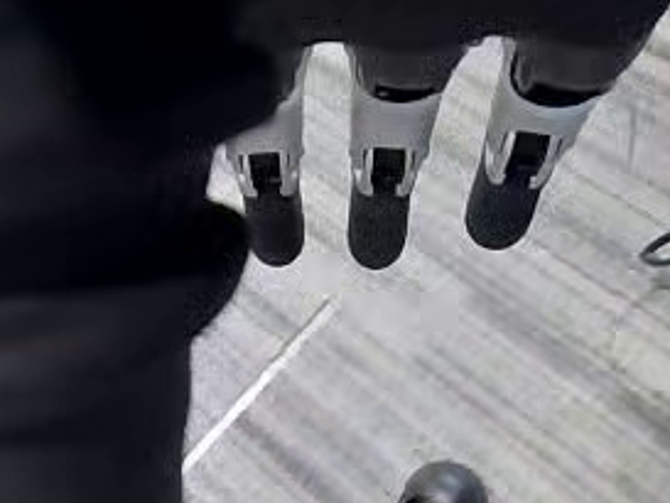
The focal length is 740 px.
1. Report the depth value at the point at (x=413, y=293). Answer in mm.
About 595 mm
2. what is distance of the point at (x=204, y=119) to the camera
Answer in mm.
About 59 mm
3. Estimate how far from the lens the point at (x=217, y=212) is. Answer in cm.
About 6.5 cm
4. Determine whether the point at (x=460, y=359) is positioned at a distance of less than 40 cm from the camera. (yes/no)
No
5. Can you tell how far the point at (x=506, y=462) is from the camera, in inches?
About 20.6 in
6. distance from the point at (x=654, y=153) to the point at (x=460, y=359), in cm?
About 23.7 cm
